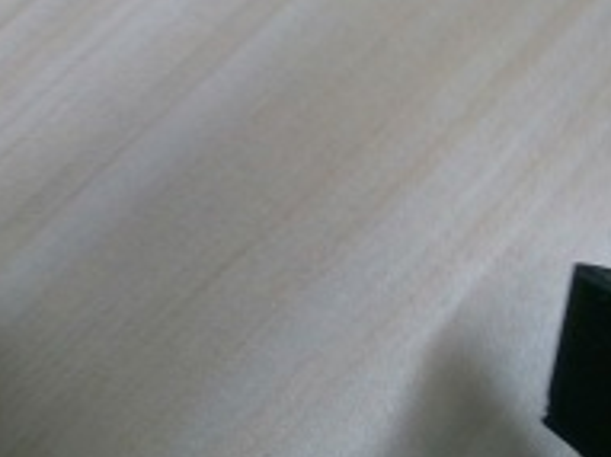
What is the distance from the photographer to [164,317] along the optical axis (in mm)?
100

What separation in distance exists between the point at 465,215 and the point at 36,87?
7.3 cm

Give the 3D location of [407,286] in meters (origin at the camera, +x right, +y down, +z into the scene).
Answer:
(0.015, 0.009, 0.110)

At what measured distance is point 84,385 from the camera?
0.094m

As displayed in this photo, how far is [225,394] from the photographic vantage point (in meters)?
0.098

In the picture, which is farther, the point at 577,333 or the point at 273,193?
the point at 273,193

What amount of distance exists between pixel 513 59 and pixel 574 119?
0.048 feet

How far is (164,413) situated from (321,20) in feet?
0.238

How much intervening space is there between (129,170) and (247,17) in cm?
3.6

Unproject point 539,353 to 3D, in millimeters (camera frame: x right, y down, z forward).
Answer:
(34, 19, 110)

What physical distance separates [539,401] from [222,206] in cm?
5.5

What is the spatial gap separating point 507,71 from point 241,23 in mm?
47

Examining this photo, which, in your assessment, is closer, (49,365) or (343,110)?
(49,365)

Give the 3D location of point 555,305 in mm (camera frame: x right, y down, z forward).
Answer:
(37, 12, 114)

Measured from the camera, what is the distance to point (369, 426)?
0.101 m

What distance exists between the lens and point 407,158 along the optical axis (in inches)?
4.65

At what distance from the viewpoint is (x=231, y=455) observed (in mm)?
95

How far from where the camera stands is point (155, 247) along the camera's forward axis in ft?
0.341

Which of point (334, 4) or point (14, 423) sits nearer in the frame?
point (14, 423)

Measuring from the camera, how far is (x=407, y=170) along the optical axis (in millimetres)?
117

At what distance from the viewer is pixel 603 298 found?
83 mm
